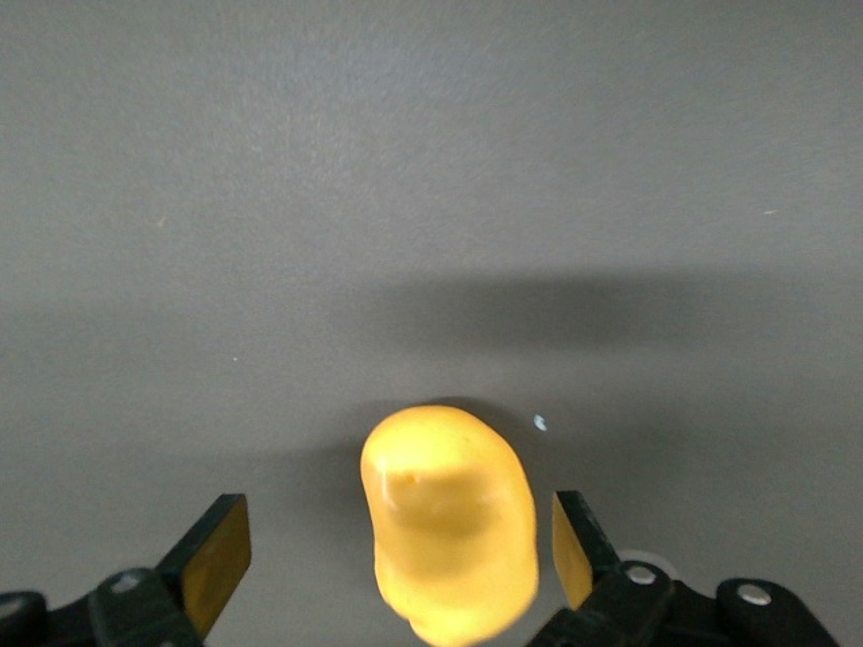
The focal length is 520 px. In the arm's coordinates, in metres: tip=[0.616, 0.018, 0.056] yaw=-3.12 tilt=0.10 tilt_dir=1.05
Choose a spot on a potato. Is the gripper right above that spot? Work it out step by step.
Potato: pixel (449, 526)
Going straight down, the gripper lands at: (407, 505)
Gap right in the image ≈ 0.014 m
Gap up in the image ≈ -0.007 m
Image right, in the arm's axes = (cos(yaw), sin(yaw)) = (cos(-3.12), sin(-3.12)) = (-1.000, -0.022)
Image up, in the arm's axes = (-sin(yaw), cos(yaw)) = (0.022, -1.000)
Move = gap right × image right + gap up × image up = 0.014 × (-1.000, -0.022) + (-0.007) × (0.022, -1.000) = (-0.014, 0.007) m
Target = tip + move = (0.616, 0.018) + (-0.014, 0.007) = (0.602, 0.025) m
Distance to move = √((-0.014)² + 0.007²) = 0.016 m
Lined up (within 0.02 m)? 0.016 < 0.02, so yes
